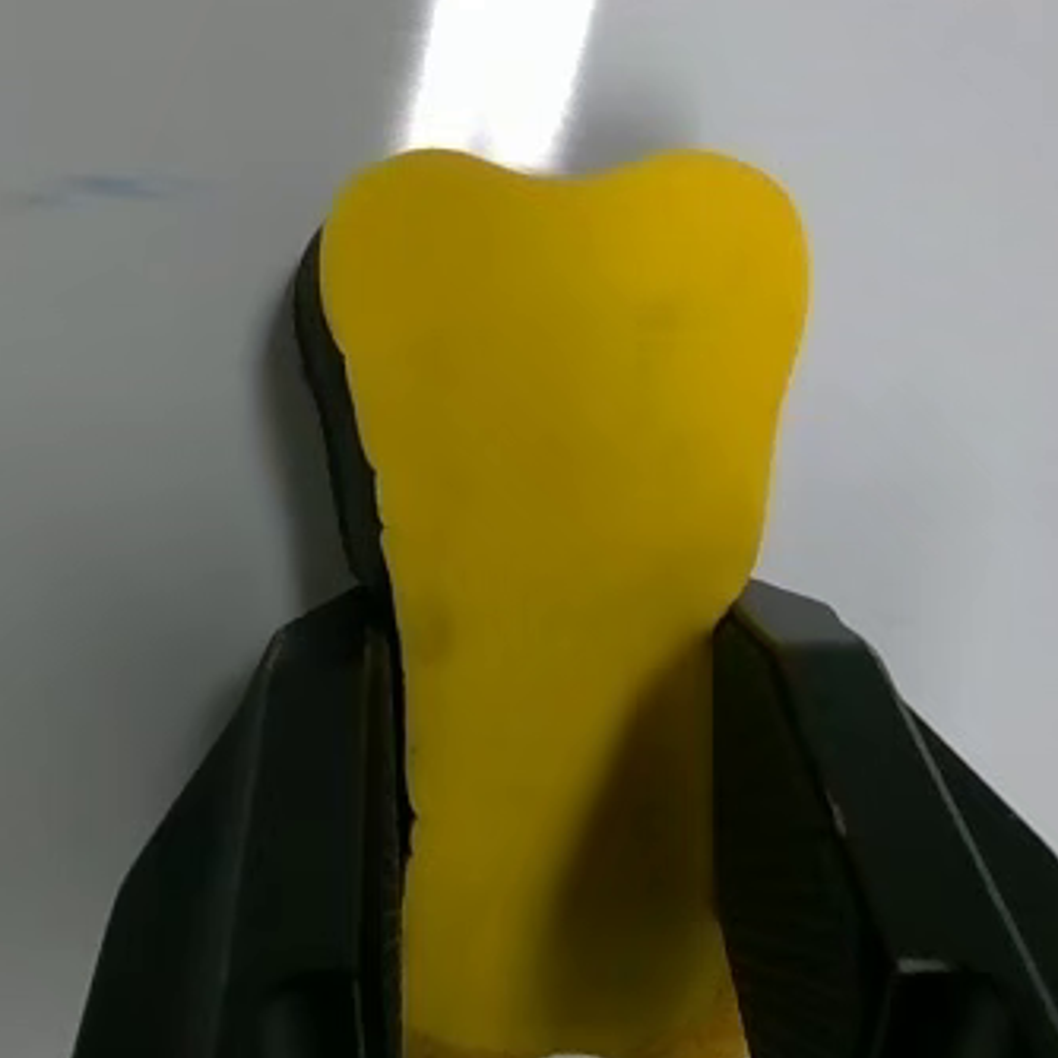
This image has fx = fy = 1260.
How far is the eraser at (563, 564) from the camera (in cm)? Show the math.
Physical size ≈ 6.2 cm
Edges: (563, 178), (563, 1053)
Size in pixels = 1053 - 178 = 875 px
Depth = focal length · physical size / size in pixels = 1260 · 6.2 / 875 = 8.9 cm
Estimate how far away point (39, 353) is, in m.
0.098
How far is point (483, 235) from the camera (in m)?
0.083
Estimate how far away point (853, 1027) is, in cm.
6.4
